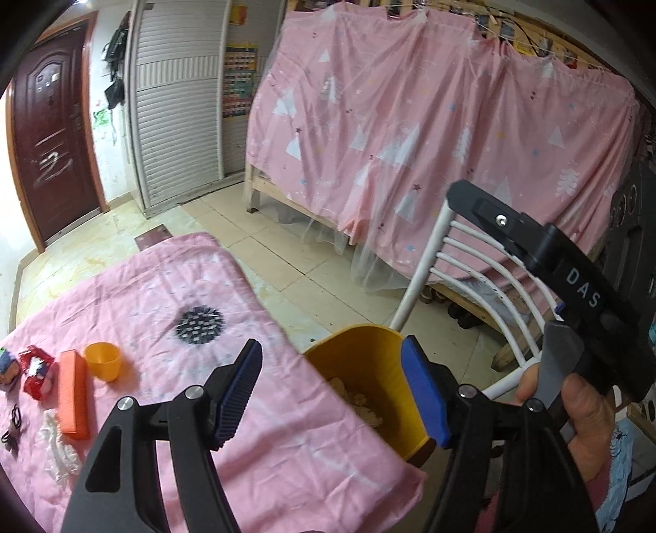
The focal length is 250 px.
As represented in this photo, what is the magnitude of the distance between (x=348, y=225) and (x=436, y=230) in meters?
0.790

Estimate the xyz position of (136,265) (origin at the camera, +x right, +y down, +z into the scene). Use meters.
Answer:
(-0.253, -0.018, 0.258)

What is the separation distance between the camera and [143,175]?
136.5 cm

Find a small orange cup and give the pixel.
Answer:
(103,361)

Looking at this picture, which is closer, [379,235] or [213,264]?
[213,264]

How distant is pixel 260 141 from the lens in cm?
138.7

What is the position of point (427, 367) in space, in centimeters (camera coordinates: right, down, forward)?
(3.8, 3.4, 9.0)

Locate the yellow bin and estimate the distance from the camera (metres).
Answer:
(369, 349), 0.436 metres

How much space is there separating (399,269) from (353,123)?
0.769 m

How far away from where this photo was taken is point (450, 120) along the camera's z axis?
0.801m

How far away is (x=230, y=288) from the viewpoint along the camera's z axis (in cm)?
26.8

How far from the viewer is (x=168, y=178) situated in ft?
5.140

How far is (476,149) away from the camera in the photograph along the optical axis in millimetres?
826

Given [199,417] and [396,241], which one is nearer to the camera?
[199,417]

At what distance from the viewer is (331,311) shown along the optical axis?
1233mm

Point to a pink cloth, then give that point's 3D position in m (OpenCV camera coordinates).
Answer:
(172, 287), at (-0.183, 0.009, 0.253)

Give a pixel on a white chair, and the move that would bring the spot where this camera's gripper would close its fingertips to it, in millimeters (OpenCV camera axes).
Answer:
(426, 263), offset (196, -68, 357)

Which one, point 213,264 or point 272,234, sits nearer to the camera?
point 213,264

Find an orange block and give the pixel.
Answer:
[74, 394]

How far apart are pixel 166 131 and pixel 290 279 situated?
1.459 m

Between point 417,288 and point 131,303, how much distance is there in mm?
514

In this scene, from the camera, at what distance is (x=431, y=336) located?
3.980 feet

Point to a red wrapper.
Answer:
(37, 369)
